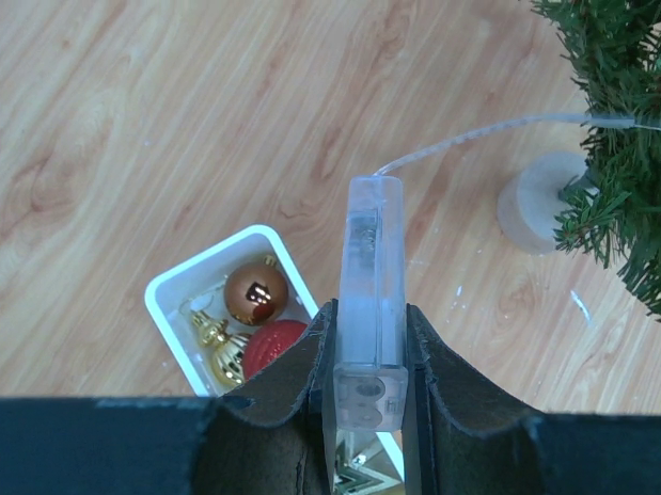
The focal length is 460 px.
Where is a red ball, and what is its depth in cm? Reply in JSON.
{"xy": [279, 335], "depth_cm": 29.7}
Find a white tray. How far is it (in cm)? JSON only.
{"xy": [203, 271], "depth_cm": 32.5}
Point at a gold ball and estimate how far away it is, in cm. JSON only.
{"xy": [256, 292], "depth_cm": 33.1}
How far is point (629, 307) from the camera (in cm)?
39.5
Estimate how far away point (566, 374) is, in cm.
38.3
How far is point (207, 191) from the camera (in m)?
0.382
